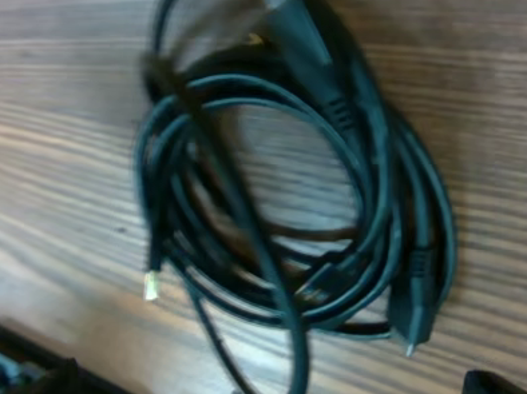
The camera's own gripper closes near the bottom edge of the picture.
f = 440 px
Q: What is the fingertip distance to the black plug at (412, 286)? Answer in a sentence.
A: From the fingertips, the distance to the black plug at (412, 286) comes to 85 mm.
